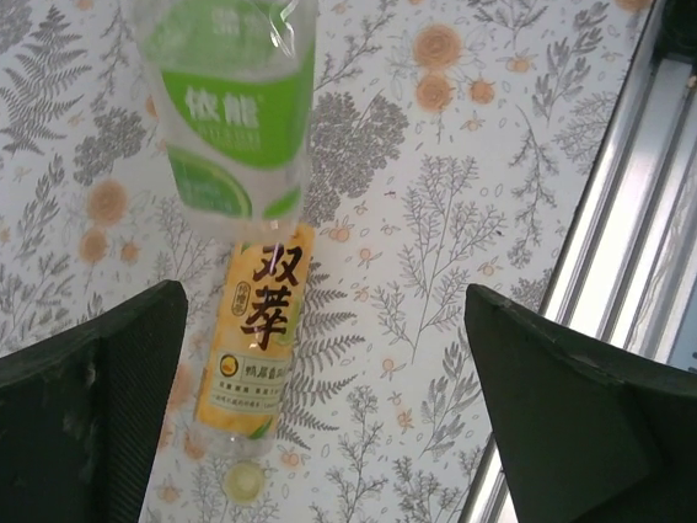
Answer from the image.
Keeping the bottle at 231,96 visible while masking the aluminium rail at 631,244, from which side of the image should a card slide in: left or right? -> right
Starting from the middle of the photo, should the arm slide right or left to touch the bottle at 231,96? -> left
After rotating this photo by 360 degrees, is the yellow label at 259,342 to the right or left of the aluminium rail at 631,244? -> left
